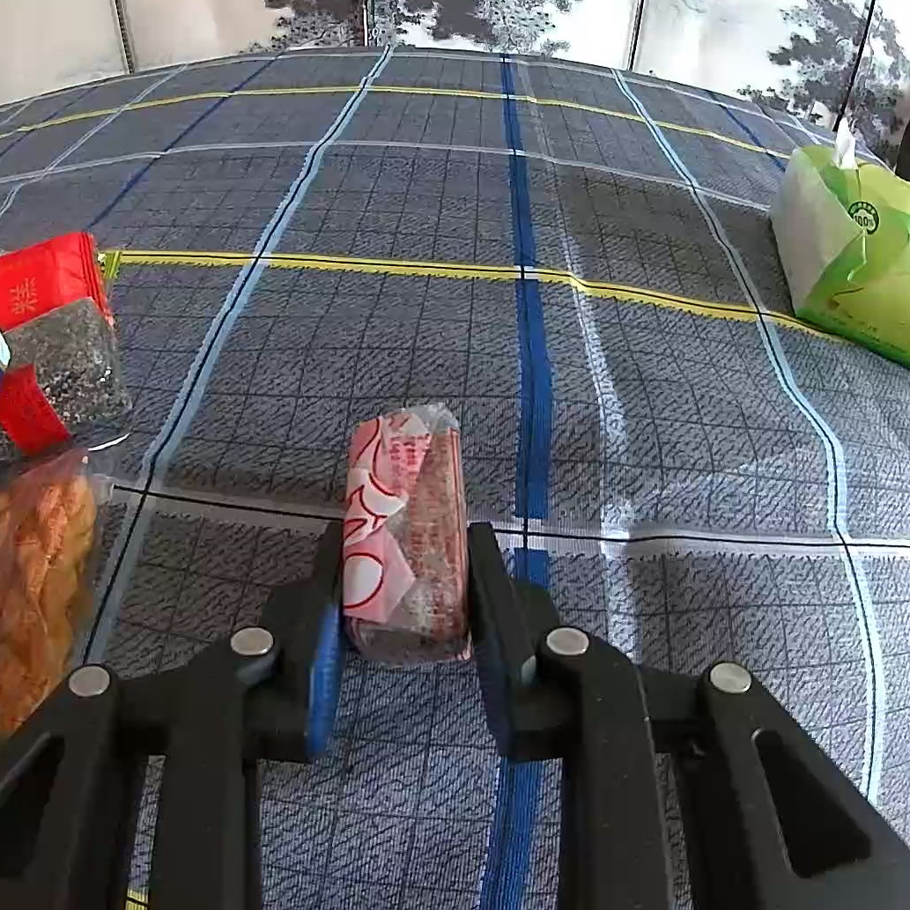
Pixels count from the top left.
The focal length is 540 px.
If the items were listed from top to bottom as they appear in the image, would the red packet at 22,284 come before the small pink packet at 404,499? yes
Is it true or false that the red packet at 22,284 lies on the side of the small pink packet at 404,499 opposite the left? false
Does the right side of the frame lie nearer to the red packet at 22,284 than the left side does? no
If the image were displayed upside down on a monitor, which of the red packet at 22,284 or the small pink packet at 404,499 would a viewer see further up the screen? the small pink packet
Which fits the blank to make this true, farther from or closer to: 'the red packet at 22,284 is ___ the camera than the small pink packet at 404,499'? farther from
